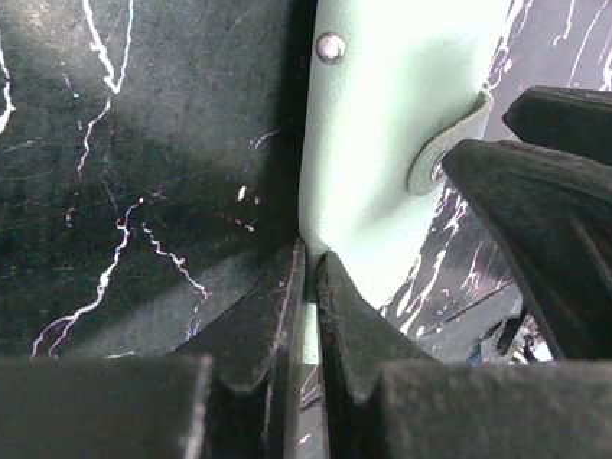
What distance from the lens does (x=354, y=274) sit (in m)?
0.165

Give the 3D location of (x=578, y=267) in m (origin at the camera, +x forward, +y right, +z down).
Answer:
(0.129, 0.062, 0.009)

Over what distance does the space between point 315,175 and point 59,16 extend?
0.067m

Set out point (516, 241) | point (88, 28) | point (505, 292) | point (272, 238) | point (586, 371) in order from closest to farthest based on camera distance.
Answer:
point (586, 371)
point (88, 28)
point (516, 241)
point (272, 238)
point (505, 292)

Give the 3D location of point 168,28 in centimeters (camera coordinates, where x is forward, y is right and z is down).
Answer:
(10.3, -2.5, -3.7)

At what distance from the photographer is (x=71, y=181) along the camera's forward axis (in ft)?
0.350

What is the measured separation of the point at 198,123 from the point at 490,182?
71 mm

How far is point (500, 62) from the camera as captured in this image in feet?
0.645

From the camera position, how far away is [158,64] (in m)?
0.105

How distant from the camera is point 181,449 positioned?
35mm

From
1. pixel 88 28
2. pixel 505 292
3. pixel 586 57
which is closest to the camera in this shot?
pixel 88 28

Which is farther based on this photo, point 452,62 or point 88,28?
point 452,62

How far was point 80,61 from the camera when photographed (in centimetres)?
9.5

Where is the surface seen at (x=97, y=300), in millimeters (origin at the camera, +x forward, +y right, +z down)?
(128, -46, 16)

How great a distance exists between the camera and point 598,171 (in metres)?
0.120

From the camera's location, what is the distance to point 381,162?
5.61 inches

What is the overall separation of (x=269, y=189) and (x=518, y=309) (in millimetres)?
326

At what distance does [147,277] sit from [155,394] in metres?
0.105

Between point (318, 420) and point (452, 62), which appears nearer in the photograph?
point (452, 62)

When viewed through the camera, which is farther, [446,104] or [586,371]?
[446,104]

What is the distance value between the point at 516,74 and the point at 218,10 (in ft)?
0.467

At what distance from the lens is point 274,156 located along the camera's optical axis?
0.467 feet

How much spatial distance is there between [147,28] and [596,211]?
9.9cm
